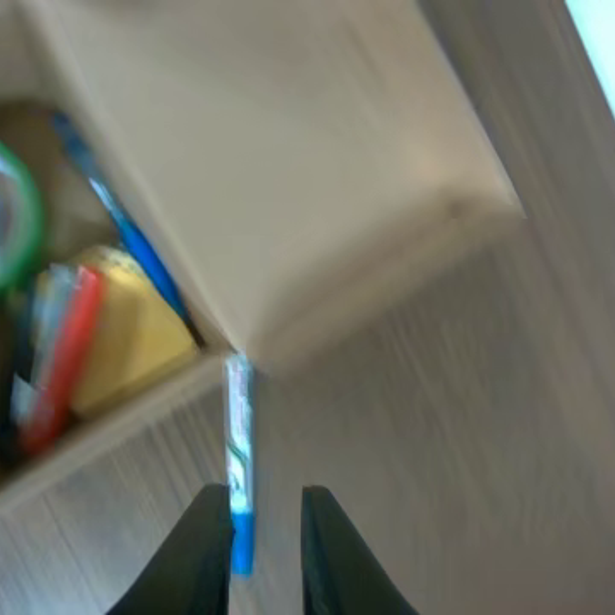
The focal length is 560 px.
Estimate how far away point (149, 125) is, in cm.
24.9
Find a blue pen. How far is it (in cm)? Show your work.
Pixel: (134, 241)
Opposite edges: (53, 115), (188, 325)
Apparent size = √((188 - 53)² + (325 - 115)²) = 250 px
Real size ≈ 15.1 cm
Depth = focal length × real size / apparent size = 560 × 15.1 / 250 = 33.8 cm
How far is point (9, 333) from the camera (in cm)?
32.0
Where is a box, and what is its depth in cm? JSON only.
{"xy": [275, 118], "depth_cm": 26.3}
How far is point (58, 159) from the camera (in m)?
0.333
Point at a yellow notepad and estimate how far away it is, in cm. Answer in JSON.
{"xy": [142, 347], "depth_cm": 32.5}
